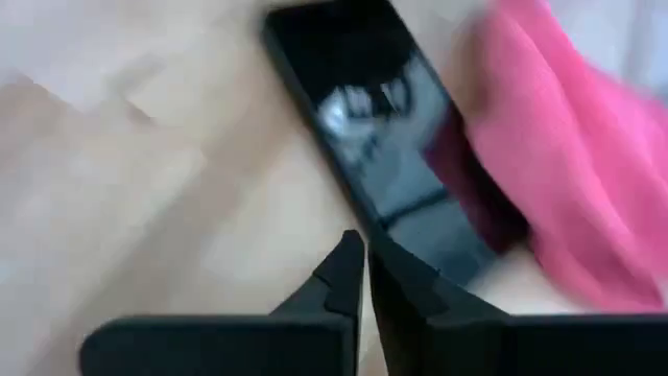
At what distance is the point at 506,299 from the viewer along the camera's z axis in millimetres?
157

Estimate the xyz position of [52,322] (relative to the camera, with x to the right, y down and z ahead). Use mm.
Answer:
(-89, 41, 105)

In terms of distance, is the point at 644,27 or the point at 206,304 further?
the point at 644,27

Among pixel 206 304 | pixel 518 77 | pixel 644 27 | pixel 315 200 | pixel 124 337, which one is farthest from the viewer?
pixel 644 27

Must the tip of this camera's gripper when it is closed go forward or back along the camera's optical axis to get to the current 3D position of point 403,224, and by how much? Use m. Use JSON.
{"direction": "forward", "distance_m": 0.040}

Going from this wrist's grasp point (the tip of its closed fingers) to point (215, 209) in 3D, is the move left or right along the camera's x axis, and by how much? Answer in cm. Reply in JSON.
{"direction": "left", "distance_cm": 5.7}

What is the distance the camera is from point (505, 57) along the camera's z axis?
6.82 inches

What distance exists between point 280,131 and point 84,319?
3.86 inches

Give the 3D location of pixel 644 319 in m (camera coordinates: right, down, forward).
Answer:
(0.034, 0.014, 0.037)

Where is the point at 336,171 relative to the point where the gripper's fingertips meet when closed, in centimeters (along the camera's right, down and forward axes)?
(-1.0, -2.8, 4.2)

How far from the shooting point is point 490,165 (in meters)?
0.17

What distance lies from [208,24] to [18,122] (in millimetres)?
85

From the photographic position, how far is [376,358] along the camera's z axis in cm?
12.9

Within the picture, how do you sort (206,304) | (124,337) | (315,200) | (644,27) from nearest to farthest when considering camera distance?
1. (124,337)
2. (206,304)
3. (315,200)
4. (644,27)

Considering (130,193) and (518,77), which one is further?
(518,77)

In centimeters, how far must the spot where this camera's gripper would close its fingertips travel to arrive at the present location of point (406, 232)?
4.5

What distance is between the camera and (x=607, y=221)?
154 mm

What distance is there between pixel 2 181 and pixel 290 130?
10.3cm

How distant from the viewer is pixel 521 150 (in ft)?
0.54

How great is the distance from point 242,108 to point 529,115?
5.37 inches

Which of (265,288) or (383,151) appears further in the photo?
(383,151)

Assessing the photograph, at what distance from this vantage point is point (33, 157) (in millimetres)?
118

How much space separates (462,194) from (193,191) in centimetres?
12.2

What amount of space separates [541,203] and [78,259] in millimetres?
193

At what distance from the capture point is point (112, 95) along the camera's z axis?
0.13 meters

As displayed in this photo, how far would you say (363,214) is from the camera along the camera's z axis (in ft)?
0.48

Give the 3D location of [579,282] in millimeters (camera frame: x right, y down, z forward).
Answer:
(119, 44, 163)
